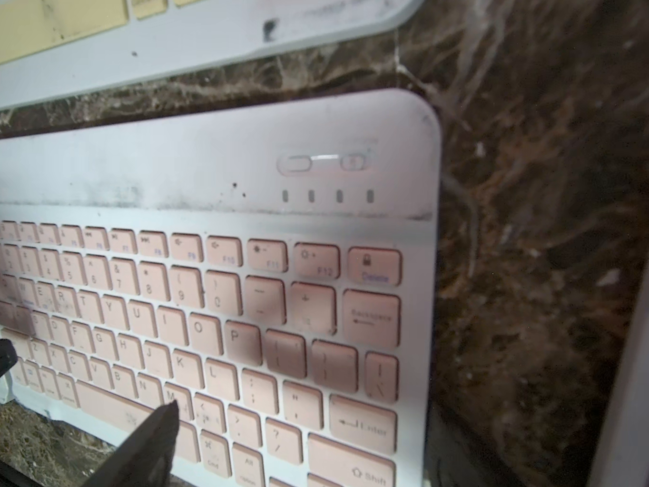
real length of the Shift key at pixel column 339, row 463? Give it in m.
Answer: 0.028 meters
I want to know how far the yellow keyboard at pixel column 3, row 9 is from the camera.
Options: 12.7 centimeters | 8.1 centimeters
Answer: 12.7 centimeters
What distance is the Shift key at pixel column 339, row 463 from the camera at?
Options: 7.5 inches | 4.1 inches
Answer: 4.1 inches
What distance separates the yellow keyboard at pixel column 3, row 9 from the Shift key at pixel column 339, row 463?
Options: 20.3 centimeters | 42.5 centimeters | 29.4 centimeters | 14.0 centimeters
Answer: 20.3 centimeters
